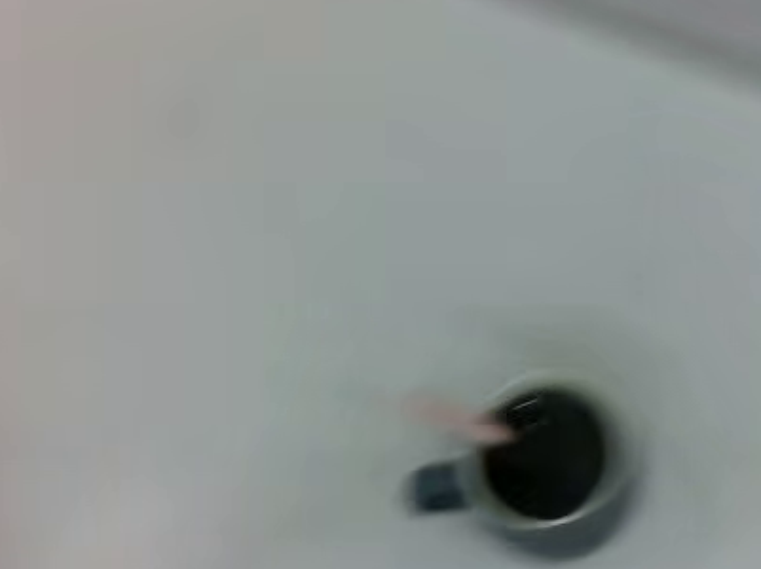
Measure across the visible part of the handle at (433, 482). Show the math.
True span ≈ 2.6 cm
Edges: (431, 466), (438, 511)
Apparent span = √((438 − 431)² + (511 − 466)²) = 46 px
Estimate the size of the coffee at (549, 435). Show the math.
True span ≈ 7.0 cm
Edges: (527, 516), (563, 390)
Apparent span = √((563 − 527)² + (516 − 390)²) = 131 px
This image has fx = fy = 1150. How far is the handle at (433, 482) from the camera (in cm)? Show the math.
Distance = focal length × true span / apparent span = 1150 × 2.6 / 46 = 65.0 cm
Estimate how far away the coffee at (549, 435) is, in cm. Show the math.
Distance = focal length × true span / apparent span = 1150 × 7.0 / 131 = 61.5 cm
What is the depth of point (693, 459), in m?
0.66
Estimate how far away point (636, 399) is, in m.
0.68
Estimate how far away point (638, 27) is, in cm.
74.1
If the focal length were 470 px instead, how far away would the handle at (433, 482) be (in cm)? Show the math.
Distance = focal length × true span / apparent span = 470 × 2.6 / 46 = 26.6 cm
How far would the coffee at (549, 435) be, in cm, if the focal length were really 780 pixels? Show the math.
Distance = focal length × true span / apparent span = 780 × 7.0 / 131 = 41.7 cm
